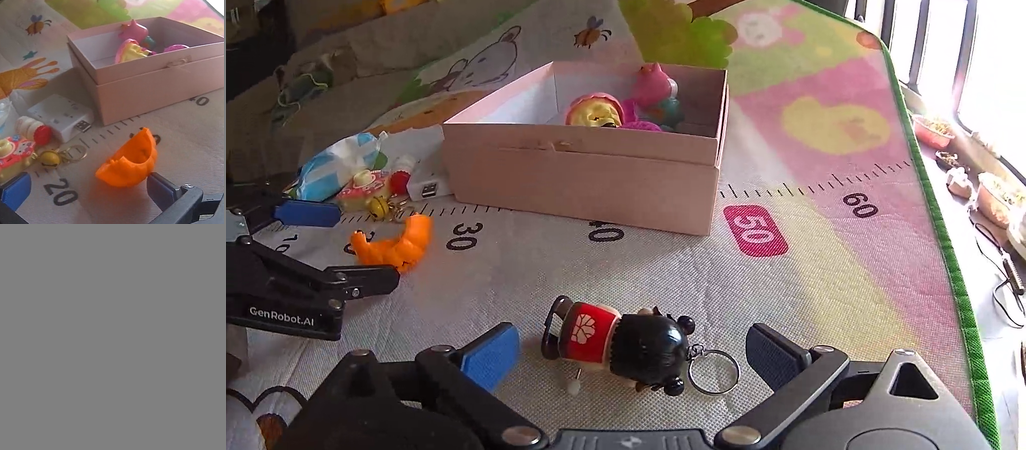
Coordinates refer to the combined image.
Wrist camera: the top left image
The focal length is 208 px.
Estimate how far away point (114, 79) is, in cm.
20.3
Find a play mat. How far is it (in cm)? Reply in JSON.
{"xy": [184, 135], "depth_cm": 19.8}
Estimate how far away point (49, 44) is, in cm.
53.5
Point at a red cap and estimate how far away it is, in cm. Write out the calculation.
Location: (42, 136)
Edges: (42, 125), (42, 145)
Apparent size = 145 - 125 = 20 px
Real size ≈ 2.1 cm
Distance from the camera = focal length · real size / apparent size = 208 · 2.1 / 20 = 21.8 cm
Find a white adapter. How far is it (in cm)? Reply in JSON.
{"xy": [62, 118], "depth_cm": 23.0}
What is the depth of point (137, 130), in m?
0.22
